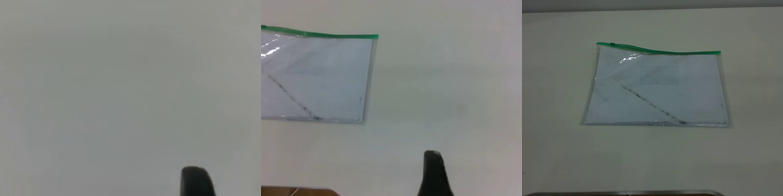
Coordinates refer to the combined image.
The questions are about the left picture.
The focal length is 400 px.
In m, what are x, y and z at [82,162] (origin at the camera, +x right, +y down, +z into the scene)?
(-0.056, 0.076, 0.472)

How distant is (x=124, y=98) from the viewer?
1.643 feet

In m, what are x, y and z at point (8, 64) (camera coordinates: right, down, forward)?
(-0.154, -0.043, 0.512)

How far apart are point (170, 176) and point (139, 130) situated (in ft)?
0.22

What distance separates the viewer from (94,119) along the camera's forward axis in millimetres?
490

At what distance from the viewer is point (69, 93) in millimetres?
501

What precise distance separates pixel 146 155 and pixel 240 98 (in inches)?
5.48

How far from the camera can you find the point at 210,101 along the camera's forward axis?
502 millimetres

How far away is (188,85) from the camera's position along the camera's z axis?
50.9 cm

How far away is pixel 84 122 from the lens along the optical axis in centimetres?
48.8

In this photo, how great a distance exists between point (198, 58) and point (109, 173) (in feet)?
0.61

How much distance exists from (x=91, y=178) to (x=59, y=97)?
108 mm

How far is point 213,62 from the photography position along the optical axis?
521 mm

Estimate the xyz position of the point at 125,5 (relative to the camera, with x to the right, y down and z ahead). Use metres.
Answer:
(-0.006, -0.125, 0.547)

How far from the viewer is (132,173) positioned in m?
0.47

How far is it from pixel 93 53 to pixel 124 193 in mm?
183

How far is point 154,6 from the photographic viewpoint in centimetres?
54.8

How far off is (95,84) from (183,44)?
0.13 m
